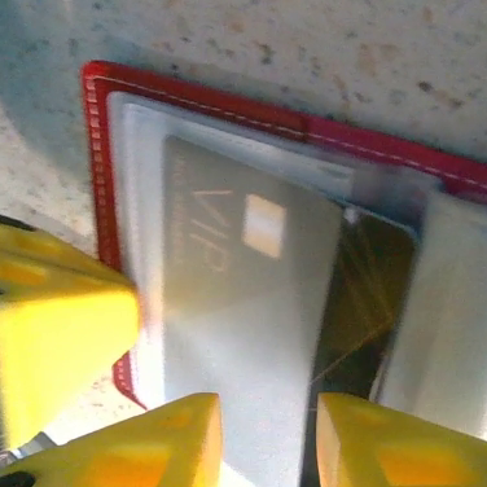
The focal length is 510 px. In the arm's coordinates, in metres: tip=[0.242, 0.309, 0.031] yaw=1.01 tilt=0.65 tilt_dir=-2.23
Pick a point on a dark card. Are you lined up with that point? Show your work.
Dark card: at (369, 303)
Going straight down, the gripper lands at: (297, 390)
Gap right in the image ≈ 0.014 m
Gap up in the image ≈ 0.024 m
Image right, in the arm's axes = (cos(yaw), sin(yaw)) = (cos(1.01), sin(1.01)) = (0.532, 0.847)
Image up, in the arm's axes = (-sin(yaw), cos(yaw)) = (-0.847, 0.532)
Move = gap right × image right + gap up × image up = 0.014 × (0.532, 0.847) + 0.024 × (-0.847, 0.532) = (-0.013, 0.025) m
Target = tip + move = (0.242, 0.309) + (-0.013, 0.025) = (0.229, 0.334) m
Length of the move = √((-0.013)² + 0.025²) = 0.028 m
Lined up (within 0.02 m)? 0.028 ≥ 0.02, so no
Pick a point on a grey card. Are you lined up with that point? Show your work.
Grey card: at (233, 290)
Going straight down, the gripper lands at: (297, 390)
Gap right in the image ≈ -0.016 m
Gap up in the image ≈ 0.017 m
Image right, in the arm's axes = (cos(yaw), sin(yaw)) = (cos(1.01), sin(1.01)) = (0.532, 0.847)
Image up, in the arm's axes = (-sin(yaw), cos(yaw)) = (-0.847, 0.532)
Move = gap right × image right + gap up × image up = -0.016 × (0.532, 0.847) + 0.017 × (-0.847, 0.532) = (-0.023, -0.005) m
Target = tip + move = (0.242, 0.309) + (-0.023, -0.005) = (0.219, 0.304) m
Length of the move = √((-0.023)² + (-0.005)²) = 0.024 m
Lined up (within 0.02 m)? 0.024 ≥ 0.02, so no
